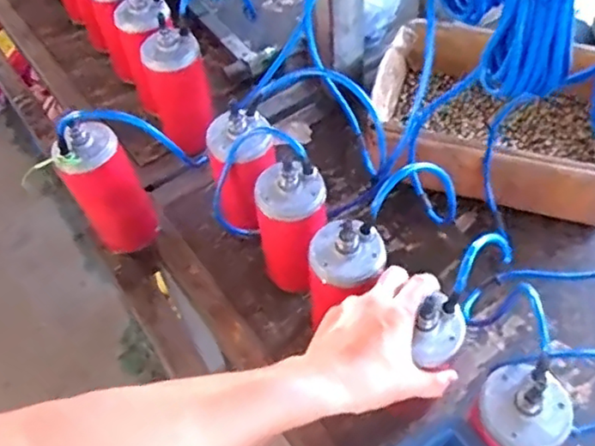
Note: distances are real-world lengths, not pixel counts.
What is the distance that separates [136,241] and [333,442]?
0.346 meters

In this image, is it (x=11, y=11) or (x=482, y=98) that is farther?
(x=11, y=11)

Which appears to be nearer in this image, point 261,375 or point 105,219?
point 261,375

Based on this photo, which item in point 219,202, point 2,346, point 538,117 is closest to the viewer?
point 219,202

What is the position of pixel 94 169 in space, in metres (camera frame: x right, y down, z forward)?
(-0.226, -0.060, 0.696)

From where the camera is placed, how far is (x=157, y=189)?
0.876 m

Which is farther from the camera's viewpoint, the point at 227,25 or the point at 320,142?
the point at 227,25

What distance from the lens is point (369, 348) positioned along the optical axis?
0.519 metres

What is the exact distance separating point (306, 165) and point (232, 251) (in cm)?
21.3

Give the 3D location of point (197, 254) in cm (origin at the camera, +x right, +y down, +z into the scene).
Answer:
(-13.2, 4.1, 81.7)

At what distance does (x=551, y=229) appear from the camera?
81.5cm

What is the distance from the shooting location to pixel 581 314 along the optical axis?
73.1 centimetres

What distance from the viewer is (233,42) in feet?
3.275

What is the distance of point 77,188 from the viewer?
27.61 inches

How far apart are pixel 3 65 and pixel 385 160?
2.774 feet

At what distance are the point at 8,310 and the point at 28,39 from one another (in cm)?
92.2

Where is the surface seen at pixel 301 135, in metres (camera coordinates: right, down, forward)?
(0.006, -0.129, 0.916)

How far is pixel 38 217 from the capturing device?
1.673m

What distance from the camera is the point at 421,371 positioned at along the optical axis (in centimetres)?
54.7

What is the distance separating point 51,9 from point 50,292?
86.8 cm

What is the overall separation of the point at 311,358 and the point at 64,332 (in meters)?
1.372

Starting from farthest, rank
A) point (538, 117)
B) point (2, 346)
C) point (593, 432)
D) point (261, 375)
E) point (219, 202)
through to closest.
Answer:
point (2, 346), point (538, 117), point (219, 202), point (593, 432), point (261, 375)

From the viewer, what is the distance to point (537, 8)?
45.7 centimetres
